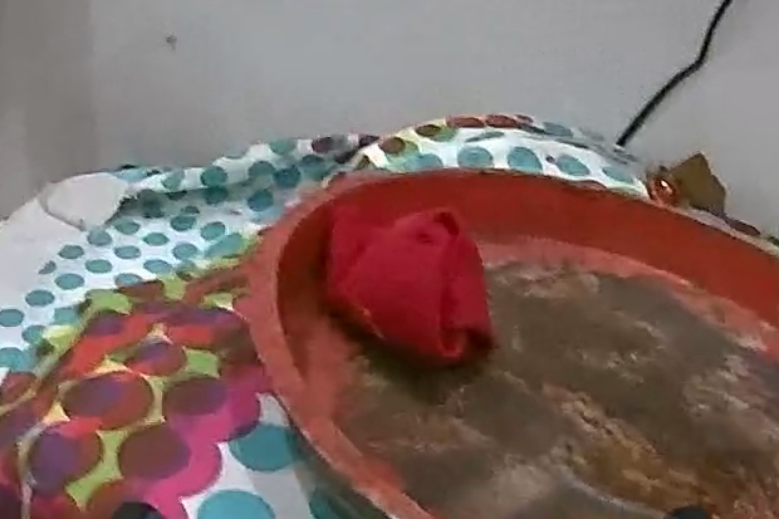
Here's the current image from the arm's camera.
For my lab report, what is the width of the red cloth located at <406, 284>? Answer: about 2.6 inches
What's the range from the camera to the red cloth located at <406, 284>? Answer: about 11.5 inches
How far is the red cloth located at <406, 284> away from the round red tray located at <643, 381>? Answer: about 4.9 inches
